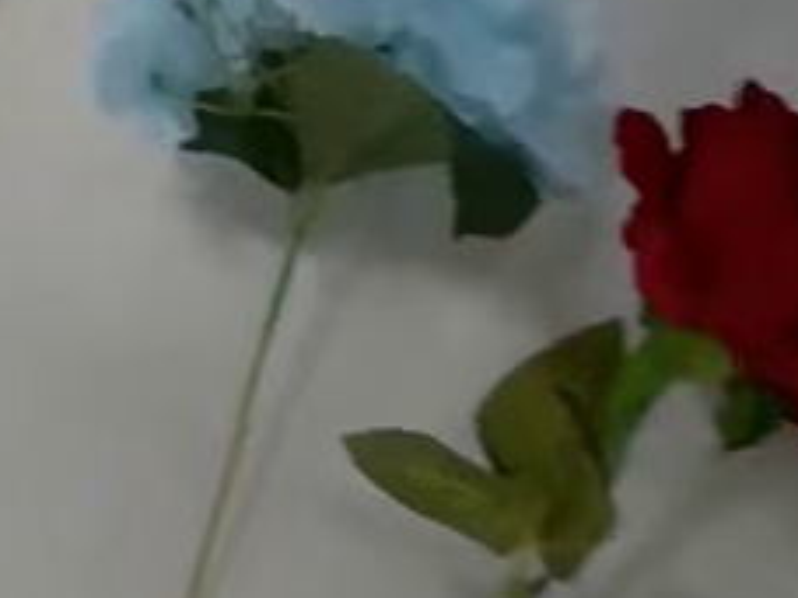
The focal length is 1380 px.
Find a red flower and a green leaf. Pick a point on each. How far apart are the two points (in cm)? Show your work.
Red flower: pixel (768, 232), depth ≈ 31.2 cm
Green leaf: pixel (435, 480), depth ≈ 36.9 cm
Offset across the image ≈ 8.9 cm
Depth offset = 36.9 − 31.2 = 5.7 cm
Straight-line distance = √(offset across the image² + depth offset²) = √(8.9² + 5.7²) = 10.6 cm
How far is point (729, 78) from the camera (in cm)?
40.6
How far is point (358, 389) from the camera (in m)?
0.45
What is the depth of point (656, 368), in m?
0.35
